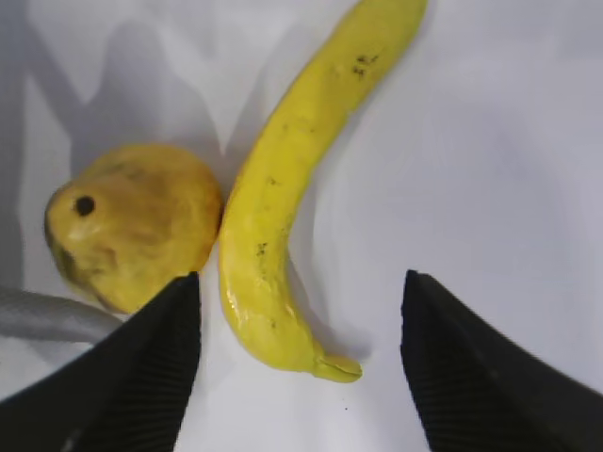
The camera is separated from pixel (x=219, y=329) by 0.270 m.
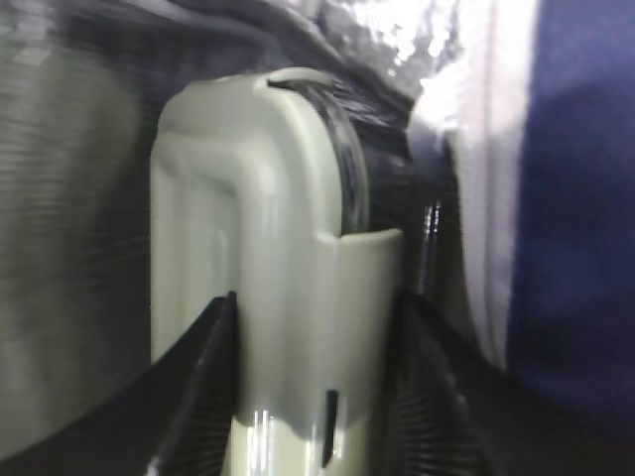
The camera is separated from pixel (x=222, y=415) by 0.095 m.
